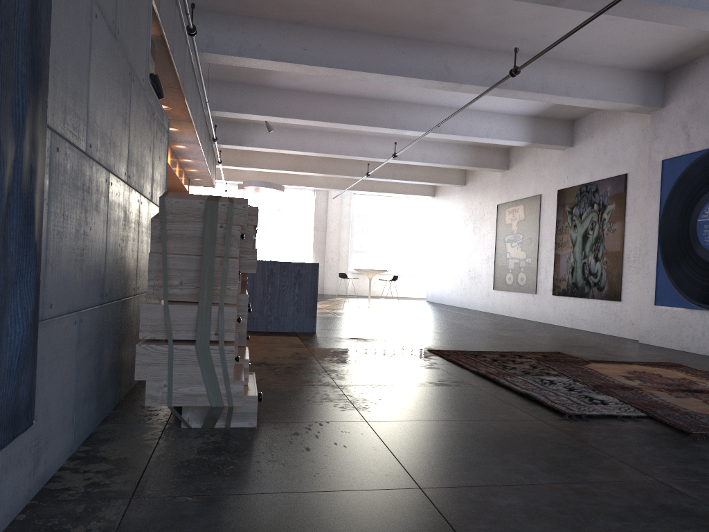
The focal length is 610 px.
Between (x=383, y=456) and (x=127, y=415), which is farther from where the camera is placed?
(x=127, y=415)

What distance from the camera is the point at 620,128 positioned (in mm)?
10340

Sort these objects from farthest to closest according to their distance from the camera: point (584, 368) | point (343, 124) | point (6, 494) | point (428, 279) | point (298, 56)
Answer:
1. point (428, 279)
2. point (343, 124)
3. point (298, 56)
4. point (584, 368)
5. point (6, 494)

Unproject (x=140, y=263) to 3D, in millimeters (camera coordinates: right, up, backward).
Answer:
(-1695, 112, -4335)

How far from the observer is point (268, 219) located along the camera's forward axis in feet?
71.5

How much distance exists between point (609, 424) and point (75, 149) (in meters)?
3.27

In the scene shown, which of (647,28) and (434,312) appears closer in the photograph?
(647,28)

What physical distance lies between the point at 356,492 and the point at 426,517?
0.34 m

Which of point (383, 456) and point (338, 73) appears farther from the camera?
point (338, 73)

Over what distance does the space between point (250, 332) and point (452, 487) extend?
19.3 ft

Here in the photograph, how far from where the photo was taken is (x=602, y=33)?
7624 mm

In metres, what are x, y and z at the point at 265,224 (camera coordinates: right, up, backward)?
(-4.09, 1.97, -21.80)

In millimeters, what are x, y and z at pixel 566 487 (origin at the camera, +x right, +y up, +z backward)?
(782, -876, -2584)

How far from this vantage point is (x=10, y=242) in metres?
1.77

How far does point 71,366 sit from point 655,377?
4.92m

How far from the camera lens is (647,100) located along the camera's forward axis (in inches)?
351

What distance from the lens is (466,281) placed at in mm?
17100

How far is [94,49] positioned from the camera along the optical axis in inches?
109

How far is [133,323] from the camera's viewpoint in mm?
4135

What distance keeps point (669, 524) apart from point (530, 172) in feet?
39.4

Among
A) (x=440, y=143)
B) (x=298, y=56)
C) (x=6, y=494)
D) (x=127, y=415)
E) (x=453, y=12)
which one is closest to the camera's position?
(x=6, y=494)

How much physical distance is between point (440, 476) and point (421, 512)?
0.42m

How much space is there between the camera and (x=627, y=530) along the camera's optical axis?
2161 millimetres
